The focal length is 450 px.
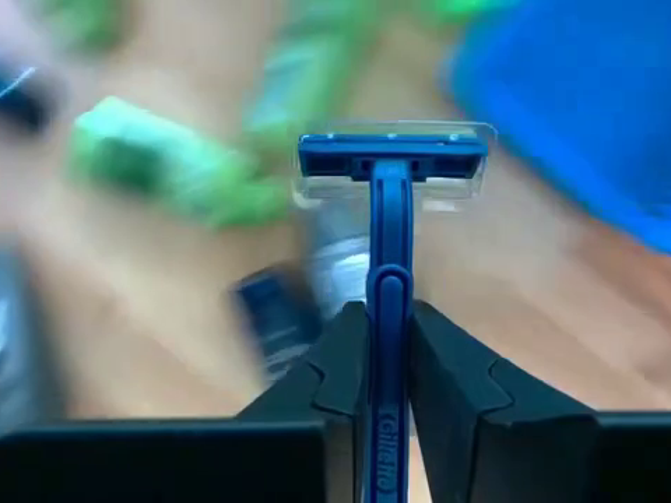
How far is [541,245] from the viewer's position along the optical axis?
0.734 feet

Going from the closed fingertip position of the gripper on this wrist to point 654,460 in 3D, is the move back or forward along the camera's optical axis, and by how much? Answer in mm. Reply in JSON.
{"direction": "back", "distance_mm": 75}

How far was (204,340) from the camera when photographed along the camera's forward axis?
9.21 inches

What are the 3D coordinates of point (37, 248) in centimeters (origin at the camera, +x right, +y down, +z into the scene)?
(-15.2, -0.2, 23.6)

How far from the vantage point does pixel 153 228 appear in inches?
9.17

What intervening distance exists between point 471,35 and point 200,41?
134mm

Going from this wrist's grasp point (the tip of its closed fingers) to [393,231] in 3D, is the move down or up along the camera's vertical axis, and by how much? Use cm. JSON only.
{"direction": "up", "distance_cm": 2.3}

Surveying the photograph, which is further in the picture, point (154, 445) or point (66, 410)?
point (66, 410)

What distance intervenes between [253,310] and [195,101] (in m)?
0.109

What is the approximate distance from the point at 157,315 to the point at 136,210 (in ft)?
0.178

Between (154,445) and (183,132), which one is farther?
(183,132)

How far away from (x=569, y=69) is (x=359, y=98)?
0.103m

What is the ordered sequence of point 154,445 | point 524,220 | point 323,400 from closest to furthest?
point 154,445 → point 323,400 → point 524,220

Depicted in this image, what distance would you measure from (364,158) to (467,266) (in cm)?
14.0

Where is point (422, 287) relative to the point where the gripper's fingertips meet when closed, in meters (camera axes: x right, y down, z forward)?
(0.029, -0.001, 0.119)

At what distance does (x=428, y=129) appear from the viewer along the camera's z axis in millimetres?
224

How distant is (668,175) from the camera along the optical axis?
0.207 meters

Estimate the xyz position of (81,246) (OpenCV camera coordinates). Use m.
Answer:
(-0.129, -0.003, 0.235)

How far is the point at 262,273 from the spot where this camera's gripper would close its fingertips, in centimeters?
12.1

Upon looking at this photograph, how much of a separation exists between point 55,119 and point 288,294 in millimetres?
149

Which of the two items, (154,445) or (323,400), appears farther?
(323,400)

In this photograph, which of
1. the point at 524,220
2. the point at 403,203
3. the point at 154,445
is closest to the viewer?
the point at 154,445

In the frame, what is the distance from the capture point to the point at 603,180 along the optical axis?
0.573 feet

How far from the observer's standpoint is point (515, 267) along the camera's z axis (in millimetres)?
225

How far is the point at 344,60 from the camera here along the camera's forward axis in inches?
8.41

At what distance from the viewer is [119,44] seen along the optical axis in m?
0.230

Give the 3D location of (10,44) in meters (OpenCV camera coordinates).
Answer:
(-0.163, -0.105, 0.233)
